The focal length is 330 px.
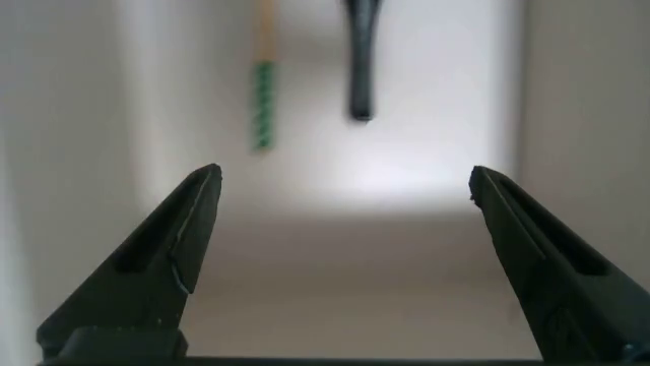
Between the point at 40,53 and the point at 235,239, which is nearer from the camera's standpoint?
the point at 40,53

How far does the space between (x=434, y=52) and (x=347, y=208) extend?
157 mm

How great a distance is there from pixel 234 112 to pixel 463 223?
23.7cm

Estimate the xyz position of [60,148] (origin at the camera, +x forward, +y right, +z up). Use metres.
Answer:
(0.221, -0.178, 0.021)

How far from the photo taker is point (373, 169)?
0.994ft

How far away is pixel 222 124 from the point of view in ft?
0.96

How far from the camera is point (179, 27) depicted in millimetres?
271

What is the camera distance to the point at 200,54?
0.28 m

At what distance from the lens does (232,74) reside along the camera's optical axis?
284 mm

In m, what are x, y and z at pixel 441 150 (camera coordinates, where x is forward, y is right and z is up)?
(0.300, 0.106, 0.027)

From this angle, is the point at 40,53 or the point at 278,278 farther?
the point at 278,278

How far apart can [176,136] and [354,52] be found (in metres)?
0.17

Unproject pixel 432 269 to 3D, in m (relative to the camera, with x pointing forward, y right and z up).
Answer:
(0.333, 0.109, -0.090)

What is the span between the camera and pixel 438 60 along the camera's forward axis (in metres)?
0.28

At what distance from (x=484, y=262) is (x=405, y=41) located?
22.5 centimetres

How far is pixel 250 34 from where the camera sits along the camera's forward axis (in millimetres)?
277

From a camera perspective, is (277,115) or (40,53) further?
(277,115)

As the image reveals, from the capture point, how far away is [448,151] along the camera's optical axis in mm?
300

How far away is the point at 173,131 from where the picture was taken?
29.1 centimetres

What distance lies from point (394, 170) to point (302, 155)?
86 millimetres

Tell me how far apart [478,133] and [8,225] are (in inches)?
13.65
